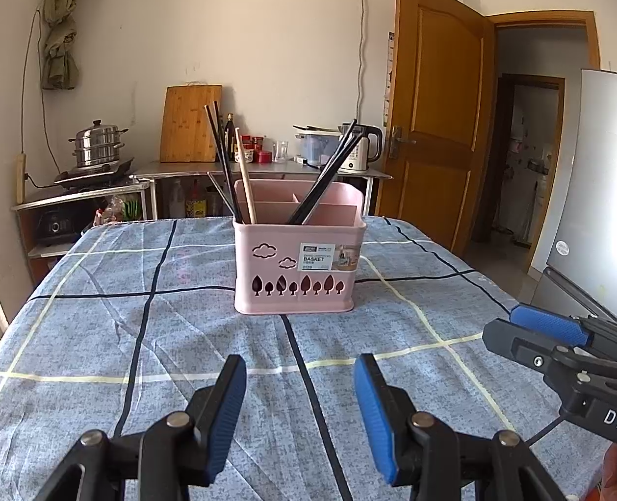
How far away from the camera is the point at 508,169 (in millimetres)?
2943

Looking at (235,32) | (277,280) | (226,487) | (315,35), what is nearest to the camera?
(226,487)

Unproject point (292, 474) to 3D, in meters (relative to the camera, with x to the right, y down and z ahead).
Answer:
(-0.010, 0.153, 0.166)

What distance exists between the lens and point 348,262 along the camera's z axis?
34.4cm

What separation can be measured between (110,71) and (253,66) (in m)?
0.822

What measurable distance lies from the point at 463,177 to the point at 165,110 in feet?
5.874

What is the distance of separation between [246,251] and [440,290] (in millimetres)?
298

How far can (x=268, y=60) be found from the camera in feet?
4.774

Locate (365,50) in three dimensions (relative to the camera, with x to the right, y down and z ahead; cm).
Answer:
(36.1, -126.3, 156.2)

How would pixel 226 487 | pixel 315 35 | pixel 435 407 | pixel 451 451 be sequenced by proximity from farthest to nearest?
1. pixel 315 35
2. pixel 435 407
3. pixel 226 487
4. pixel 451 451

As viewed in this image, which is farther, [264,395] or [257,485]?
[264,395]

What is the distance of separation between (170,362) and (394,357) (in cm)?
22.4

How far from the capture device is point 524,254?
3.005m

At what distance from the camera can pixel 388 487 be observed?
15.8 centimetres

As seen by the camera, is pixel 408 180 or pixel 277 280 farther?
pixel 408 180

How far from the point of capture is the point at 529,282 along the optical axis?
89.48 inches

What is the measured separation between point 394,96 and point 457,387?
59.04 inches

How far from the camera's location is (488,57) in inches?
54.78

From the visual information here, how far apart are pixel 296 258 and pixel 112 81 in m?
1.699

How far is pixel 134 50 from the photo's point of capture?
1193mm

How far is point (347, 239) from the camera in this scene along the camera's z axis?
33.0cm

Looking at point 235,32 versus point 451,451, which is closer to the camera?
point 451,451

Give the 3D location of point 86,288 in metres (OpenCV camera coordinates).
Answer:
(-0.315, 0.045, 0.342)
